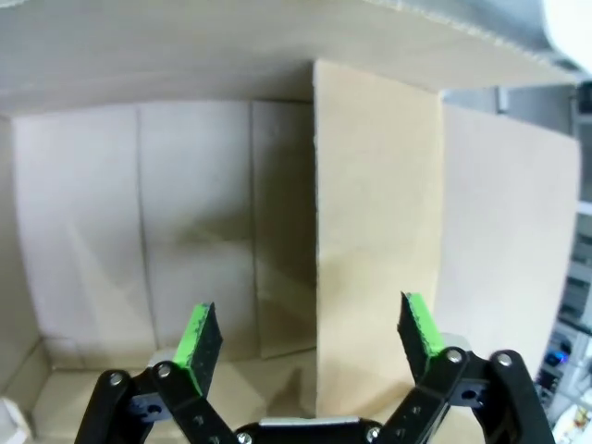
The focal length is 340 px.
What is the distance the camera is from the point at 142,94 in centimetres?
21.6

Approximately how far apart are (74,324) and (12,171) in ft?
0.497

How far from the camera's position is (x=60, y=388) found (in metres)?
0.233

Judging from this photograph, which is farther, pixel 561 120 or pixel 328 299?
pixel 561 120

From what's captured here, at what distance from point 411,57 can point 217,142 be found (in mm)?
180

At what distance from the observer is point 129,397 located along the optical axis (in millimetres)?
86

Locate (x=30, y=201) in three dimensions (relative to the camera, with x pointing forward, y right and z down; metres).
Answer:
(0.227, -0.232, -0.025)

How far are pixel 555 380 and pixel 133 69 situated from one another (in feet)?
5.870

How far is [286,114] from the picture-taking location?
0.283 m

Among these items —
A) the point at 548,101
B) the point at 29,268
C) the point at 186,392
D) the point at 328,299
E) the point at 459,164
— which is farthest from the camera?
the point at 548,101

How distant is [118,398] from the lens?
8.1 cm

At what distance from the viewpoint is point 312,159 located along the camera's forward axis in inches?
11.67

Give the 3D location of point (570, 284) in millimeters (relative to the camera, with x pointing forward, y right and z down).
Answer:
(1375, 1483, 297)

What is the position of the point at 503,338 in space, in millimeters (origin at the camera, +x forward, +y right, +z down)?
(462, 341, 179)

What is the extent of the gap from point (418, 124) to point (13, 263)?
340mm

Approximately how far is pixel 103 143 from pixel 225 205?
119 mm

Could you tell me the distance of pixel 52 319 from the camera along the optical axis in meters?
0.249

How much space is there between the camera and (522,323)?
1.556 feet

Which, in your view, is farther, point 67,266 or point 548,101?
point 548,101

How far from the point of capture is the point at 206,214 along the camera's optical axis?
0.921 feet

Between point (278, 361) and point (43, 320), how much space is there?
0.237 meters

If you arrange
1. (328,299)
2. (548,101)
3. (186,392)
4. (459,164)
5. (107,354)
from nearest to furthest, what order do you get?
(186,392) < (328,299) < (107,354) < (459,164) < (548,101)

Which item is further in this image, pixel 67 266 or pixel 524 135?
pixel 524 135
